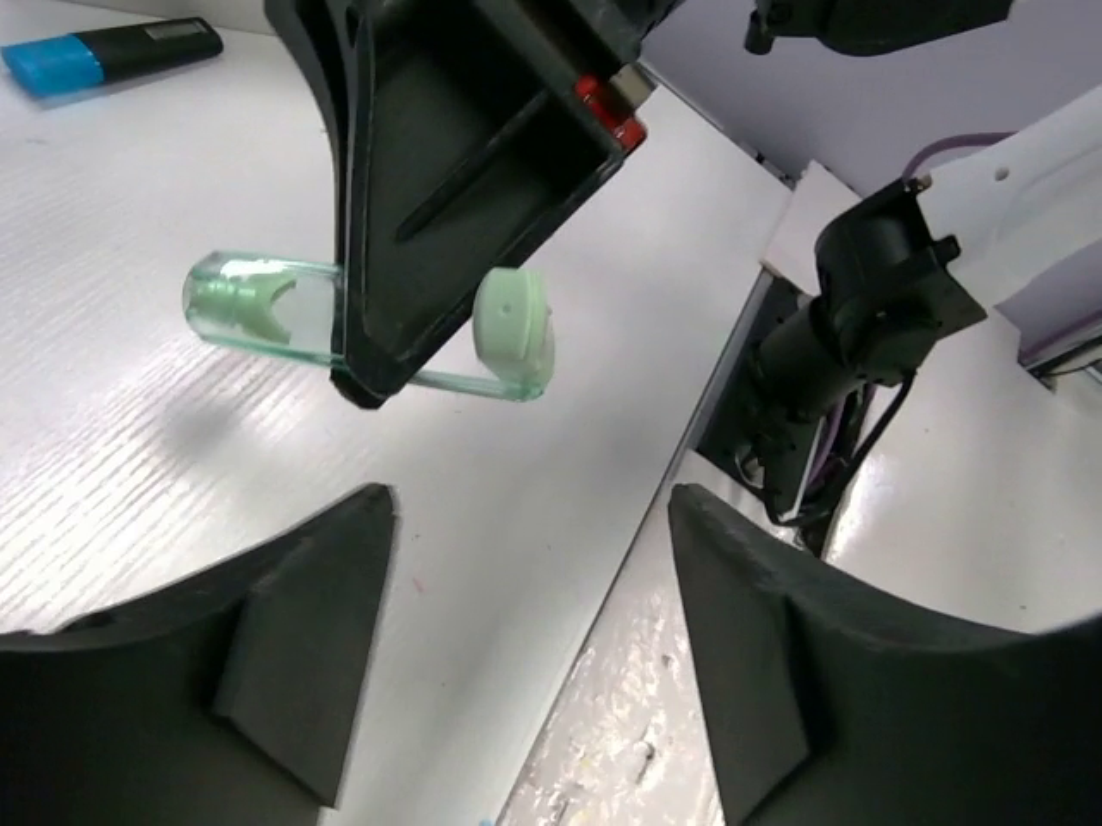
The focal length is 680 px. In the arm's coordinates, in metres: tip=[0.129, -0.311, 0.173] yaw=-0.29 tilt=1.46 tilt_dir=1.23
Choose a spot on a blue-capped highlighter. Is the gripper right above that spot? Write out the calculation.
Blue-capped highlighter: at (104, 55)
Spot straight below the gripper: (377, 656)
Offset right in the picture ≈ -0.179 m
Offset up in the picture ≈ 0.266 m
Picture right, in the arm's axes = (cos(yaw), sin(yaw)) = (cos(-0.29), sin(-0.29)) = (0.958, -0.286)
Picture up, in the arm's axes = (-sin(yaw), cos(yaw)) = (0.286, 0.958)
Move = offset right * picture right + offset up * picture up = -0.179 * (0.958, -0.286) + 0.266 * (0.286, 0.958) = (-0.095, 0.306) m
Goal = tip + move = (0.129, -0.311) + (-0.095, 0.306) = (0.034, -0.005) m
Length of the move = sqrt((-0.095)^2 + 0.306^2) = 0.320 m
Lined up (within 0.02 m)? 0.320 >= 0.02, so no
